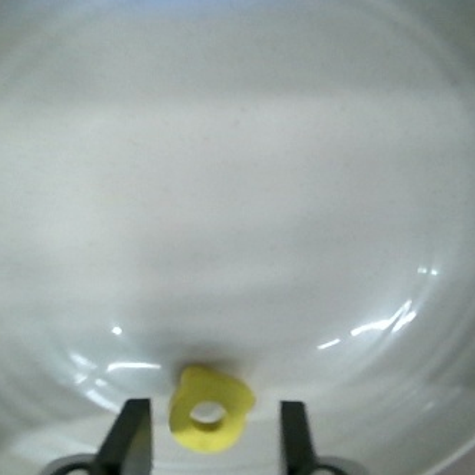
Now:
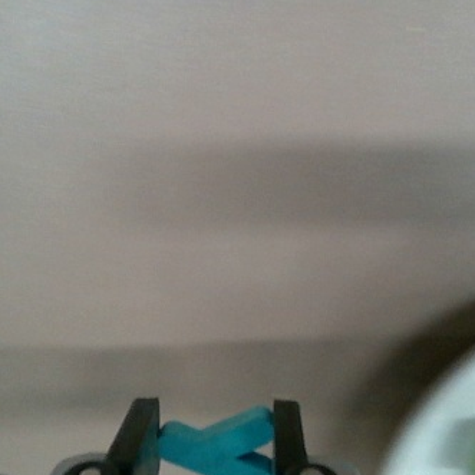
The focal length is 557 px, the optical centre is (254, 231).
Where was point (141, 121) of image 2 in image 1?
out of view
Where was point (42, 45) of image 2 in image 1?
out of view
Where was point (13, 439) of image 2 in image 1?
out of view
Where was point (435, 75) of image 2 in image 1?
out of view
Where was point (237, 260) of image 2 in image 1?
out of view
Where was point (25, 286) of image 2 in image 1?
out of view
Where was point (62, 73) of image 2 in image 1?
out of view
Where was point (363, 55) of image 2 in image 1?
out of view
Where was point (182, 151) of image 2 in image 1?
out of view
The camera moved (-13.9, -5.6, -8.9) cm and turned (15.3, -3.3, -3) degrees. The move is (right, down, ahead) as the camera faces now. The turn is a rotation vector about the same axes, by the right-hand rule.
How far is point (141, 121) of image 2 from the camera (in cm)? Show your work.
Same point in image 1: out of view, so can't triangulate
Estimated depth ≈ 19.6 cm
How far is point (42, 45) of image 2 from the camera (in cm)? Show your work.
Same point in image 1: out of view, so can't triangulate
Estimated depth ≈ 18.7 cm
